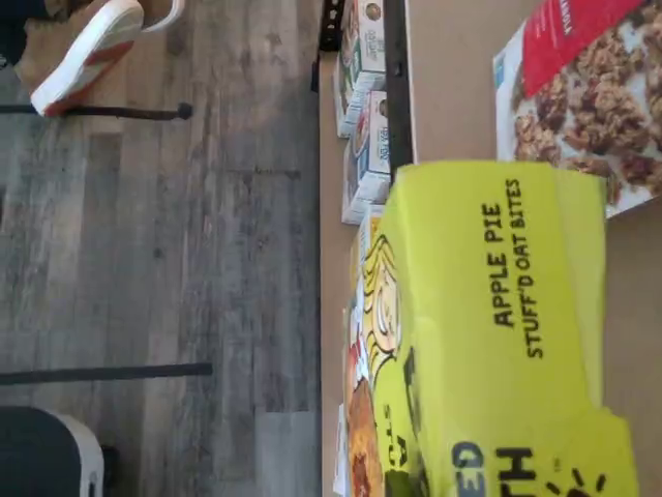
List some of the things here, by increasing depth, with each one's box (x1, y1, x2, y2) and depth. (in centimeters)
1. red granola box: [493, 0, 662, 215], 28.0 cm
2. small white food box: [341, 91, 390, 225], 86.7 cm
3. small white food box: [334, 0, 386, 138], 89.1 cm
4. white sneaker: [14, 0, 144, 116], 101.4 cm
5. black plastic shelf rack: [311, 0, 413, 179], 110.2 cm

